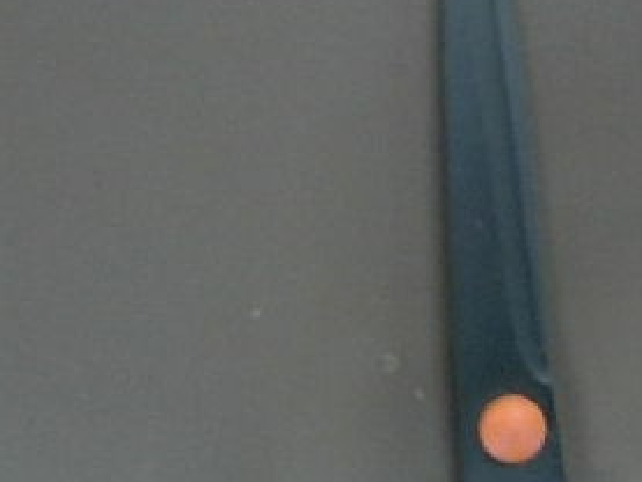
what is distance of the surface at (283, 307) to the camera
approx. 16.5 cm
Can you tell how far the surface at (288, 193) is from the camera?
approx. 16.2 cm
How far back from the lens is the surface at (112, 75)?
approx. 16.0 cm
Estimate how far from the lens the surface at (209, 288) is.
approx. 16.4 cm
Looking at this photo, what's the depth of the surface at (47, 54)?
approx. 15.9 cm
